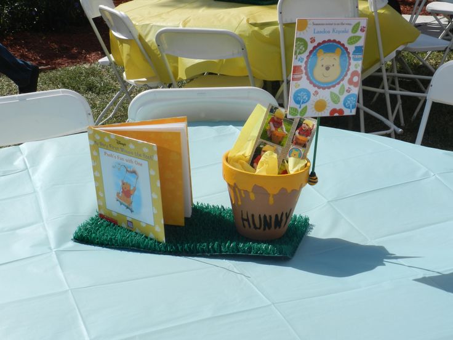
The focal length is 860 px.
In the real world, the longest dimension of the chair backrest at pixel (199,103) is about 0.4 m.
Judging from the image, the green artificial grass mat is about 0.4 m long.
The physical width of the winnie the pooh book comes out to 0.2 m.
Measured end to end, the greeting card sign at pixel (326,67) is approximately 0.2 m.
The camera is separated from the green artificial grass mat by 1.6 m.
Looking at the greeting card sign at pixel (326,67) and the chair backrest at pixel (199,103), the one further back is the chair backrest.
